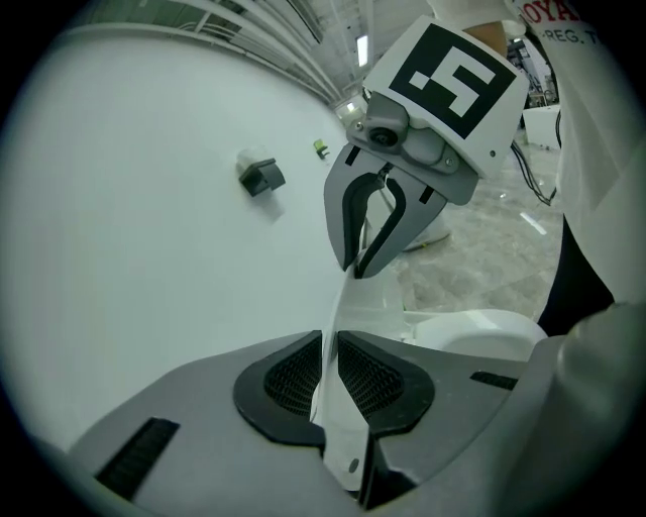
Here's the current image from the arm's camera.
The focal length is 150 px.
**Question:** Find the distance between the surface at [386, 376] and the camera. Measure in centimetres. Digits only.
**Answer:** 6

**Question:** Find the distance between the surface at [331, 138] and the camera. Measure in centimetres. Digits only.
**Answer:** 209

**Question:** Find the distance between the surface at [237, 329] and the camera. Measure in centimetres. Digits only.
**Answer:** 39

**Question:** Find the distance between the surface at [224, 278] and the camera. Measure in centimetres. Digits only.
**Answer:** 41

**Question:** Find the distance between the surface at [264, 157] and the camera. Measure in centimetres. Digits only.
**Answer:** 57

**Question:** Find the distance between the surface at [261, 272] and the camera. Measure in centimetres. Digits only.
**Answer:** 53

